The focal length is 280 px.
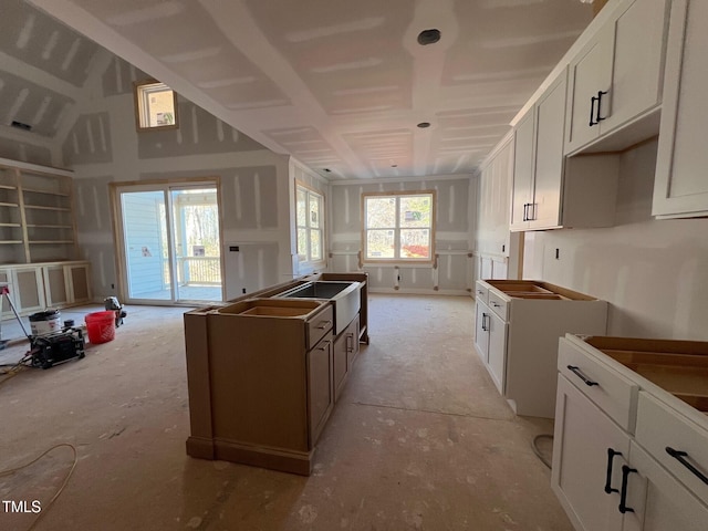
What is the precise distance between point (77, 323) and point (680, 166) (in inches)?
256

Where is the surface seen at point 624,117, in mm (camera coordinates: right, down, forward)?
(1350, -737, 1420)

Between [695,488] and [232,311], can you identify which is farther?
[232,311]

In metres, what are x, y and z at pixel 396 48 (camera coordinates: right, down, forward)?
(0.31, -1.59, 2.09)

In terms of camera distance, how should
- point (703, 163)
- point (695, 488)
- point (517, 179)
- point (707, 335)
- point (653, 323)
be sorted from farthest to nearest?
point (517, 179)
point (653, 323)
point (707, 335)
point (703, 163)
point (695, 488)

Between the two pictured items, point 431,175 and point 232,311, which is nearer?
point 232,311

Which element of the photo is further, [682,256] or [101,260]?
[101,260]

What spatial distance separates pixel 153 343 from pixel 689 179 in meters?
4.66

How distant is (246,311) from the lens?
194cm

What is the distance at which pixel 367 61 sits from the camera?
224 cm

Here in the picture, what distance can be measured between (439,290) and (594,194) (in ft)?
14.8

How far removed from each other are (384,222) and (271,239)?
2.73 m

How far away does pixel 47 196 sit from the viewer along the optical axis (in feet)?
17.8

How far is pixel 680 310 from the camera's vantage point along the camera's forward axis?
1.42m

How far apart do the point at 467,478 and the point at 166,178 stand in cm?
604

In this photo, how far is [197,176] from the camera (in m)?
5.08

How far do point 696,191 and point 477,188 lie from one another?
5.15 meters

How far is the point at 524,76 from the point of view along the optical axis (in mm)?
2414

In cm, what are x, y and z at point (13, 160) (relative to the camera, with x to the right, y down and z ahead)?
(-564, -173, 472)

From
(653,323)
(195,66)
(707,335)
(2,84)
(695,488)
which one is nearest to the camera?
(695,488)

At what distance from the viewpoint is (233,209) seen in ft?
16.6

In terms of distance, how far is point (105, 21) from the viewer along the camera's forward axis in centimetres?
181

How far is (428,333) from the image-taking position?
151 inches
